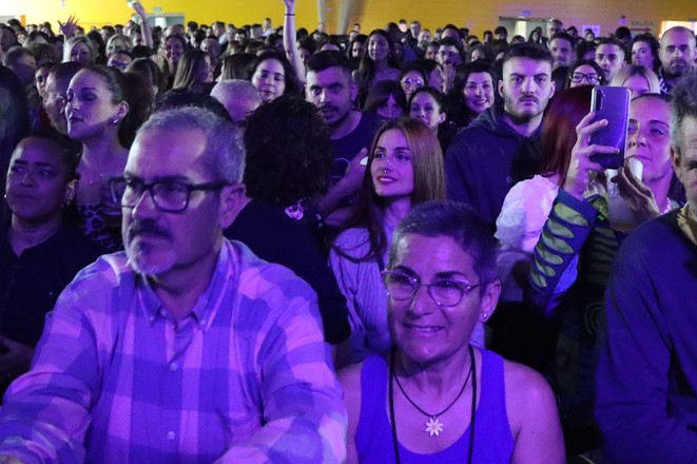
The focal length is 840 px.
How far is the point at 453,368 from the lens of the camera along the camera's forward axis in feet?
5.80

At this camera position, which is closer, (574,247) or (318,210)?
(574,247)

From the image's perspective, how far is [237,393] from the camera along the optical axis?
57.3 inches

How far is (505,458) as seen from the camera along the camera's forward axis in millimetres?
1701

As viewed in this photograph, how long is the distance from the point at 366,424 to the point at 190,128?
27.1 inches

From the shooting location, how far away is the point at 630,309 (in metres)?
1.76

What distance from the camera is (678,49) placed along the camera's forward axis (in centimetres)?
674

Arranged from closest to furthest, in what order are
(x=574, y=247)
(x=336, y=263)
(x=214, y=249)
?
(x=214, y=249) → (x=574, y=247) → (x=336, y=263)

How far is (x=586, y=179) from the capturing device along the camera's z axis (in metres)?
2.36

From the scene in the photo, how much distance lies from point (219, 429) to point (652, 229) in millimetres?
996

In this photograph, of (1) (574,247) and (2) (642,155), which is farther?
(2) (642,155)

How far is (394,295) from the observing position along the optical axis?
69.8 inches

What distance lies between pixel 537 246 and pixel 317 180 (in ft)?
2.70

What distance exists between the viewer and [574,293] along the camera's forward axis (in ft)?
8.14

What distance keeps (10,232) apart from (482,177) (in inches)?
90.2

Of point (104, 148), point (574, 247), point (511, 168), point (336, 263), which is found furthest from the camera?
point (511, 168)

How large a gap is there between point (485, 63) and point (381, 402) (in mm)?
4670

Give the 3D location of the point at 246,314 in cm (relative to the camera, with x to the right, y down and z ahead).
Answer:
(-18, 14, 147)

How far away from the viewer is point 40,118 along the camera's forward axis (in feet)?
16.5

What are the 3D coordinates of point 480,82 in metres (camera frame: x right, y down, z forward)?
(0.89, -1.01, 5.75)

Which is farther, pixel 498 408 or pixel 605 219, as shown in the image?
pixel 605 219

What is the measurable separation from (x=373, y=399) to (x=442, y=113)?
11.8ft

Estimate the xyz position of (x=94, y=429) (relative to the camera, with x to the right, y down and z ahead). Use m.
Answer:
(-0.44, 0.34, 1.46)
